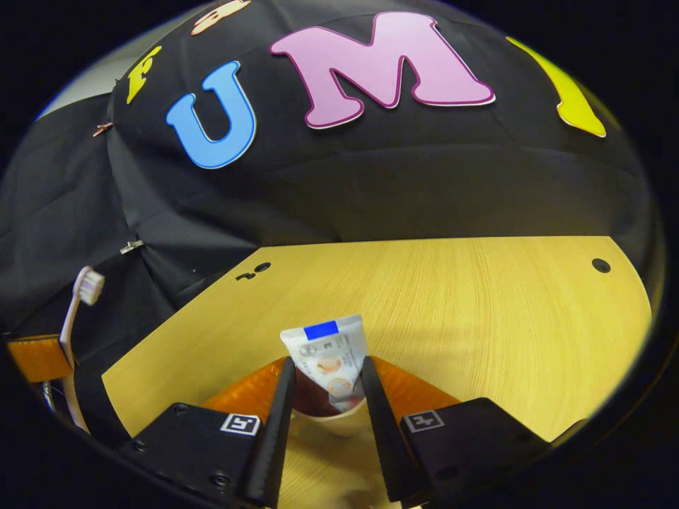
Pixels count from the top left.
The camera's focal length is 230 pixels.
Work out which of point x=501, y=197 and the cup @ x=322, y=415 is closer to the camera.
cup @ x=322, y=415

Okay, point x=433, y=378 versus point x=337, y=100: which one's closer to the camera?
point x=433, y=378

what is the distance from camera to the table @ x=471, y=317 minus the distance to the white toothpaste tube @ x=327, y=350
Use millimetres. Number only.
142

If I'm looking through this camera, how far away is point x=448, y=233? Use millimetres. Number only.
470

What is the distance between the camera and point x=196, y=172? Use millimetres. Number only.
542

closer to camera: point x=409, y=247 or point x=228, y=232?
point x=409, y=247

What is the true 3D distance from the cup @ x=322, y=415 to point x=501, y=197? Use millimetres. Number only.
484

